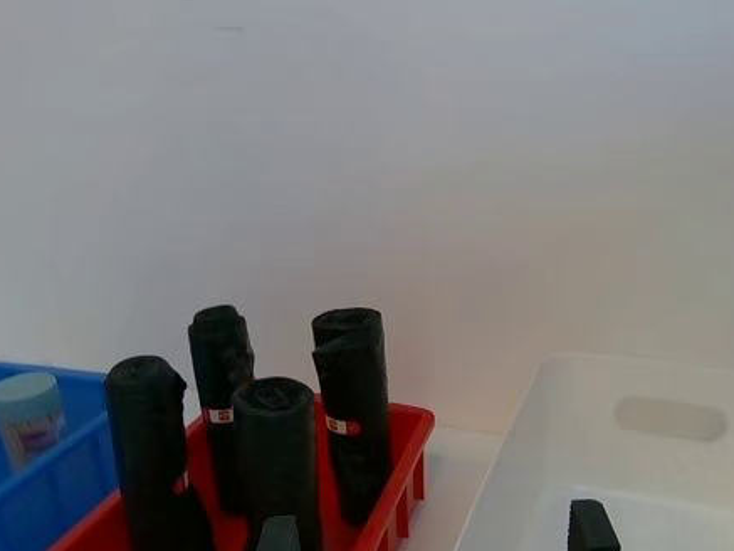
**Please compute the straight-line distance between the point at x=103, y=197 and the point at x=498, y=286. Report lengths in cm.**
39.2

**Please compute the straight-line distance between the point at x=350, y=320 and the point at x=47, y=96. Report lengths in cm.**
40.5

**Please compute the straight-line distance between the point at x=702, y=120 and the point at x=325, y=261. Report lengths in cm.**
32.9

**In this picture, how far from the camera is the point at x=498, y=286 (cm)?**
55.8

